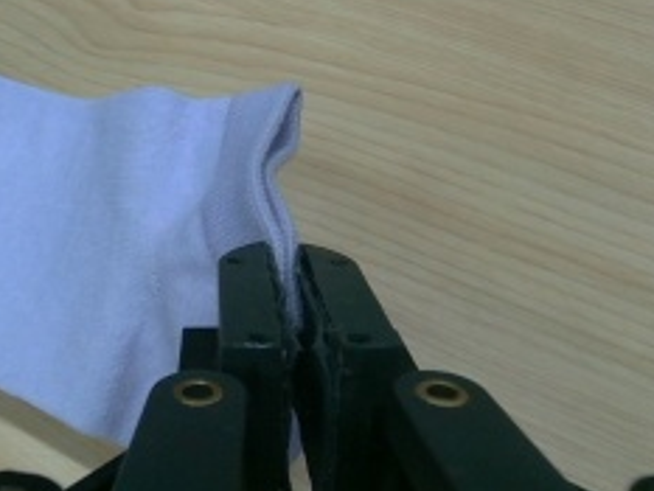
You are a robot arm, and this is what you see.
Operator: Can you tell how far the spot at pixel x=315, y=68 is from the camera? Tell me briefly.
Robot: Somewhere near 22 centimeters.
Operator: Can you tell how far the spot at pixel x=312, y=422 is from the camera? Tell me briefly.
Robot: Somewhere near 8 centimeters.
Operator: Can you tell how far the spot at pixel x=1, y=394 is from the camera? Tell me briefly.
Robot: Somewhere near 16 centimeters.
Operator: Can you tell how far the spot at pixel x=484, y=371 is from the camera? Tell me briefly.
Robot: Somewhere near 17 centimeters.
Operator: Can you tell how far the spot at pixel x=610, y=360 is from the camera? Tell me briefly.
Robot: Somewhere near 17 centimeters.
Operator: Can you tell how far the spot at pixel x=425, y=65 is from the camera? Tell me briefly.
Robot: Somewhere near 22 centimeters.
Operator: distance the spot at pixel x=425, y=65 and the spot at pixel x=312, y=422
Answer in a sentence.
Robot: My estimate is 17 centimeters.
Operator: Please report the distance between the lens and the spot at pixel x=484, y=175. Tell me briefly.
Robot: Roughly 20 centimeters.
